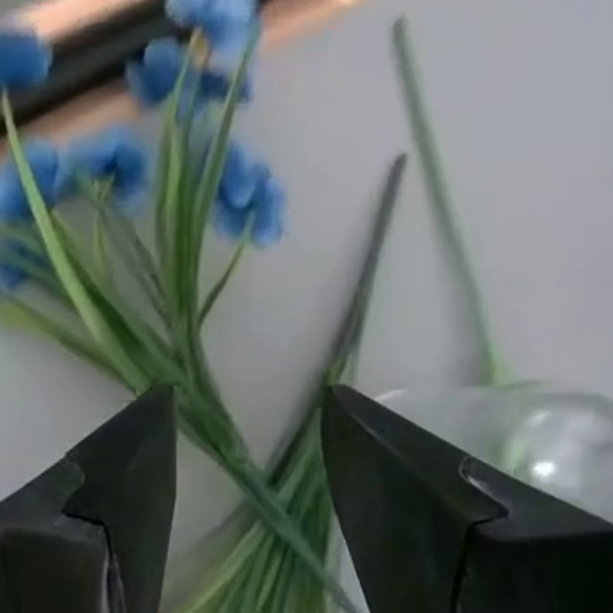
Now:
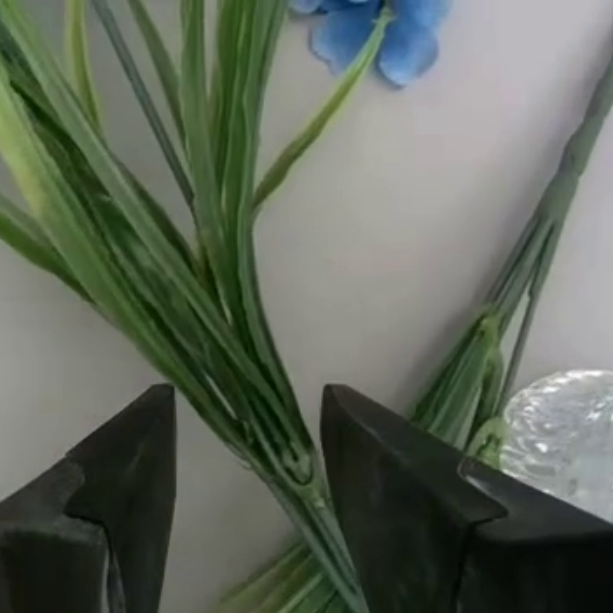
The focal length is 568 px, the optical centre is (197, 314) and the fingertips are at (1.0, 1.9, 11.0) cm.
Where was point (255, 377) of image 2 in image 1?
[209, 416]
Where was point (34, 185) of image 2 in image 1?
[94, 323]
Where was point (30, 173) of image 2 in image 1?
[92, 318]
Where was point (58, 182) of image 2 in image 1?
[99, 325]
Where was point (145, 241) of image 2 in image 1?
[148, 348]
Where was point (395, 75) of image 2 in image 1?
[263, 242]
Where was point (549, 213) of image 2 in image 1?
[357, 308]
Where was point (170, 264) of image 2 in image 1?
[161, 358]
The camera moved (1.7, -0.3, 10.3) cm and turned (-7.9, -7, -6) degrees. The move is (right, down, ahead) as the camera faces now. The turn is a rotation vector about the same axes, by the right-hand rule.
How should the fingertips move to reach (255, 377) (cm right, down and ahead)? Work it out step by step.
In image 1: (209, 416)
Lens distortion: small
Without the rotation = (209, 416) rotated by (7.9, 7, 6) degrees = (272, 342)
Disparity in y = 342 - 377 = -35 px
Pixels from centre = 342 - 314 = 28 px
Depth = (focal length · move down - pixels from centre · move ahead) / disparity = (568 · (-0.3) - 28 · 10.3) / (-35) = (-170.4 - 288.4) / (-35) = -458.8 / (-35) = 13.1 cm
Right of the camera = (x - centre x) · depth / focal length = (255 - 197) · 13.1 / 568 = 1.3 cm
Down from the camera = (y - centre y) · depth / focal length = (377 - 314) · 13.1 / 568 = 1.5 cm
Offset = (right, down, depth) - fingertips = (1.3, 1.5, 13.1) - (1.0, 1.9, 11.0) = (0.3, -0.4, 2.1) cm
Between the fingers? no
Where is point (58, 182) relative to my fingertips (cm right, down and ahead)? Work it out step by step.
In image 1: (99, 325)
Lens distortion: small
Without the rotation = (99, 325) rotated by (7.9, 7, 6) degrees = (172, 240)
Disparity in x = 172 - 58 = 114 px
Pixels from centre = 172 - 197 = -25 px
Depth = (focal length · move right - pixels from centre · move ahead) / disparity = (568 · 1.7 - (-25) · 10.3) / 114 = (965.6 - (-257.5)) / 114 = 1223.1 / 114 = 10.7 cm
Right of the camera = (x - centre x) · depth / focal length = (58 - 197) · 10.7 / 568 = -2.6 cm
Down from the camera = (y - centre y) · depth / focal length = (182 - 314) · 10.7 / 568 = -2.5 cm
Offset = (right, down, depth) - fingertips = (-2.6, -2.5, 10.7) - (1.0, 1.9, 11.0) = (-3.6, -4.4, -0.3) cm
Between the fingers? no
